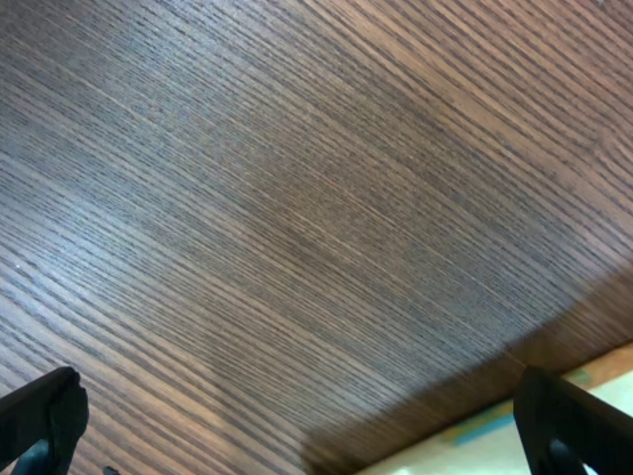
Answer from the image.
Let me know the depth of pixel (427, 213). 14.5 cm
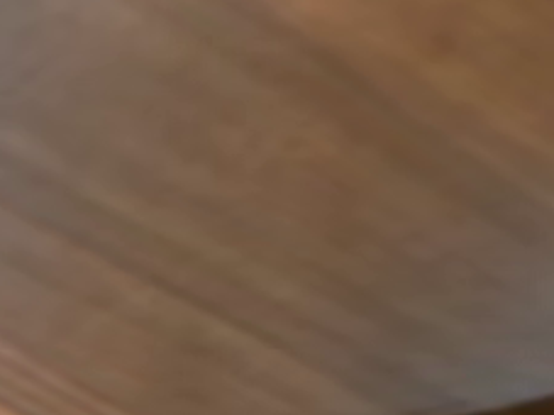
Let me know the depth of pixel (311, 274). 23.6 cm
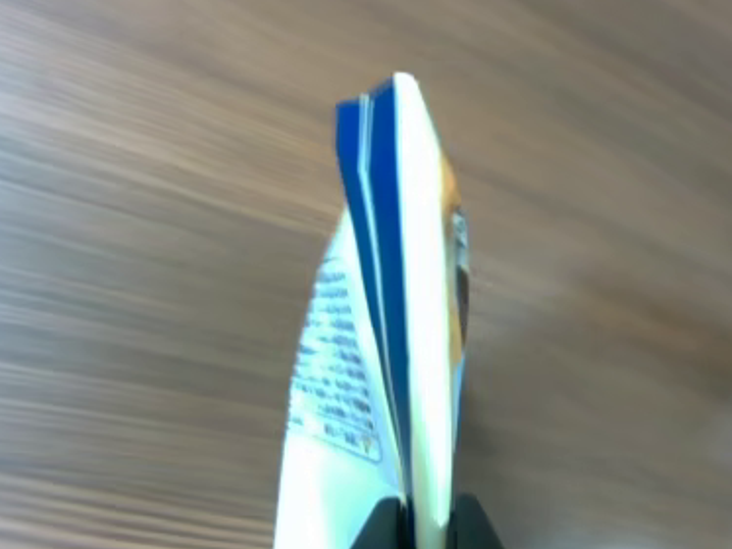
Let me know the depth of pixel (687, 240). 36.0 cm
